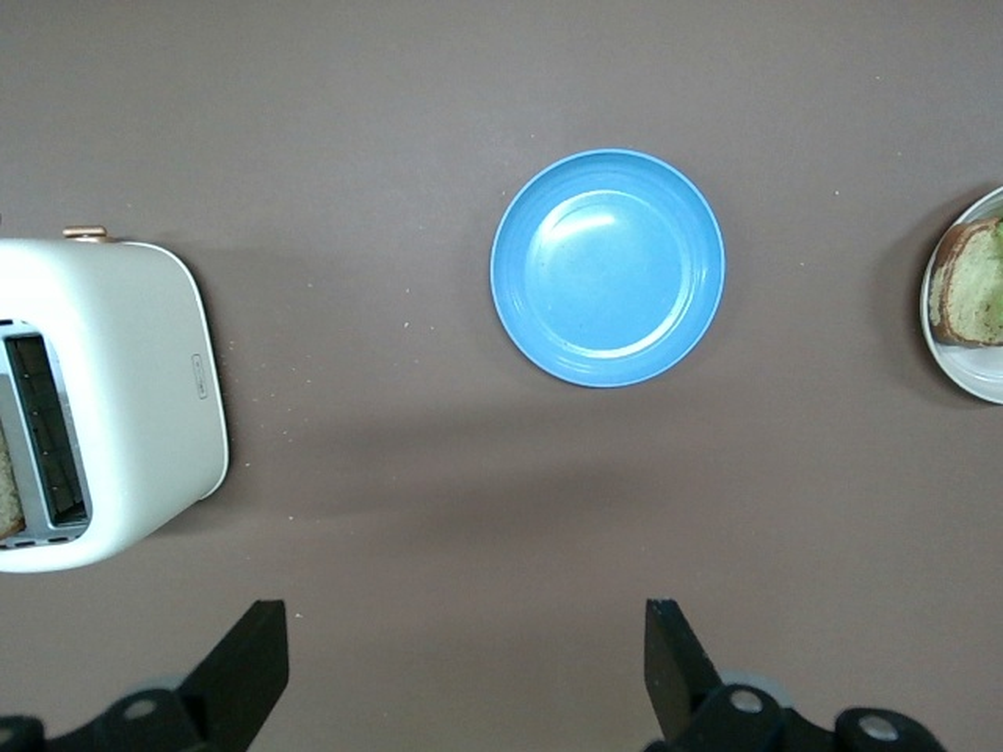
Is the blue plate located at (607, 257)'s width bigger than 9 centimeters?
yes
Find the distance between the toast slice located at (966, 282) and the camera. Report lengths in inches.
approx. 19.8 inches
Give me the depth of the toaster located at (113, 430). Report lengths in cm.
approx. 39.5 centimeters
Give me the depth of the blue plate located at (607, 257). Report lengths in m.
approx. 0.525 meters
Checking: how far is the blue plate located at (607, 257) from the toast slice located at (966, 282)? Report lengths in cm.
approx. 29.8 centimeters
